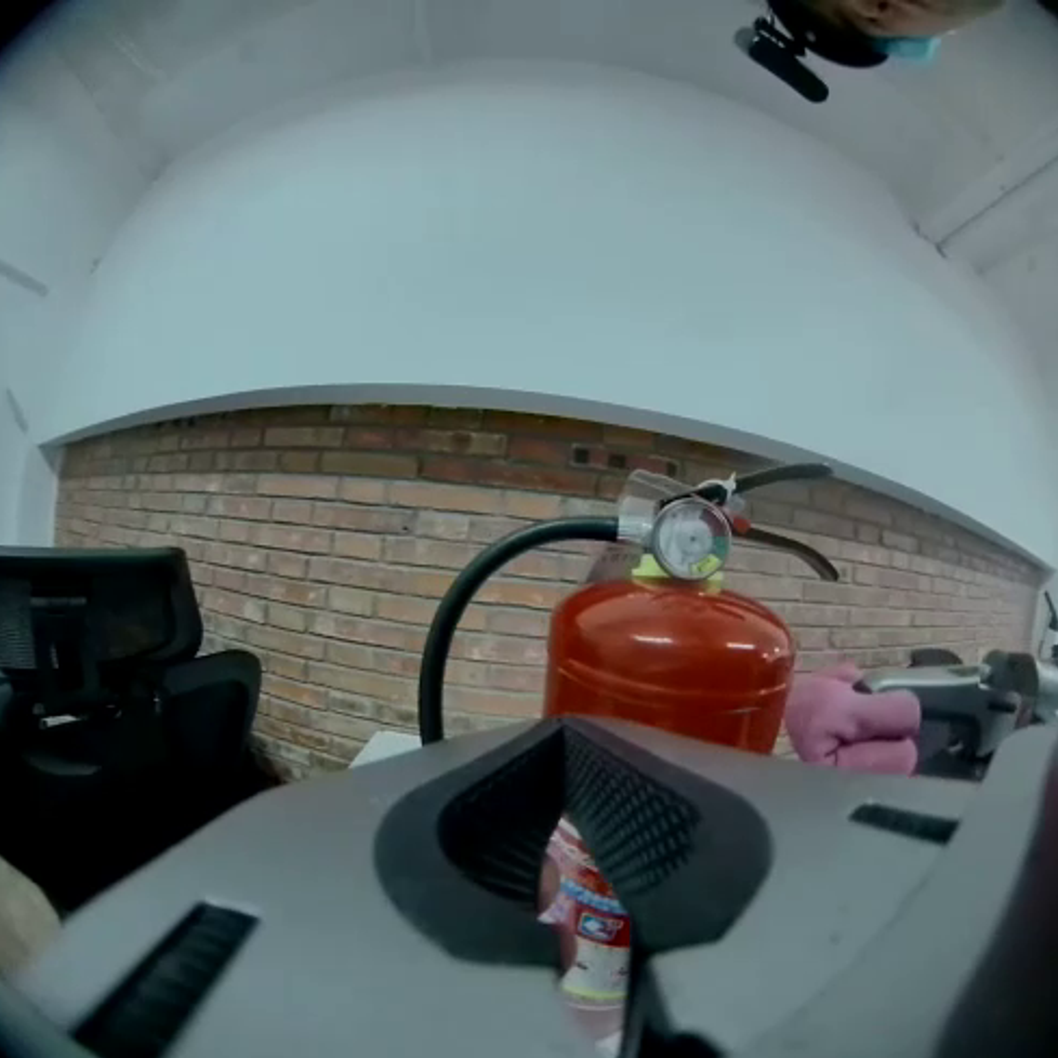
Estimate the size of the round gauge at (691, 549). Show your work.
True size: about 3.7 cm
Opposite edges: (691, 498), (691, 578)
Size in the image = 578 - 498 = 80 px
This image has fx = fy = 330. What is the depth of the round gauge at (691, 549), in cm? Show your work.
Depth = focal length * true size / size in the image = 330 * 3.7 / 80 = 15.3 cm
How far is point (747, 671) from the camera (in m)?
0.116
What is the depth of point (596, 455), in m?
0.654
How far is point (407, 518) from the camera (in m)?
0.630
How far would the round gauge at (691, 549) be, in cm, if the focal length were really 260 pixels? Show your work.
Depth = focal length * true size / size in the image = 260 * 3.7 / 80 = 12.0 cm
